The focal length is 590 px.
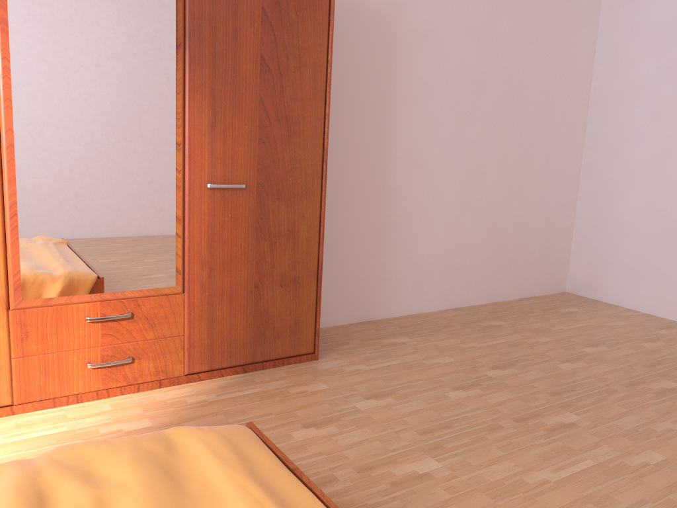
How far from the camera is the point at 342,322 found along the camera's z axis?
3.69 m

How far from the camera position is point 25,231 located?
7.25 ft

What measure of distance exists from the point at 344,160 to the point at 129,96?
1.44 meters

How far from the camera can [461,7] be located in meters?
3.76

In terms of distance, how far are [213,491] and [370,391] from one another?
1.45 m

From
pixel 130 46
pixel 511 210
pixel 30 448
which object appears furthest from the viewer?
pixel 511 210

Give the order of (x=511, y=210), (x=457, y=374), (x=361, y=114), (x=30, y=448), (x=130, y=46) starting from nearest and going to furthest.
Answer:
(x=30, y=448) → (x=130, y=46) → (x=457, y=374) → (x=361, y=114) → (x=511, y=210)

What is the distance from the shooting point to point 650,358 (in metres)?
3.36

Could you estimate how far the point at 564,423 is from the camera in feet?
8.15

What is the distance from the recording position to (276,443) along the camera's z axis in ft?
7.19

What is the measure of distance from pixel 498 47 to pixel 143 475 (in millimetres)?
3624

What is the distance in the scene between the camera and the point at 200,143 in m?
2.52

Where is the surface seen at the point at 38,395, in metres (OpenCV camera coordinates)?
(-1.20, 0.57, 2.35)

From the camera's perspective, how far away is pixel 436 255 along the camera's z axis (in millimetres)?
4030

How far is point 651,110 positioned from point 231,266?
10.9 ft

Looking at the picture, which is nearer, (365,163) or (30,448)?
(30,448)

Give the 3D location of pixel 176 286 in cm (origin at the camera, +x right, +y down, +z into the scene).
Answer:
(-71, 14, 258)

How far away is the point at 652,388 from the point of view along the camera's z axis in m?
2.91

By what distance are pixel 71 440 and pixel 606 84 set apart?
4.33 meters

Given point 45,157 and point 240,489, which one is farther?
point 45,157

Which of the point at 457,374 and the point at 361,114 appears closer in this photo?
the point at 457,374

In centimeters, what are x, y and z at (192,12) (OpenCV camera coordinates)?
(-60, -99, 240)

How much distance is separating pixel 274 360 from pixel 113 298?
33.9 inches
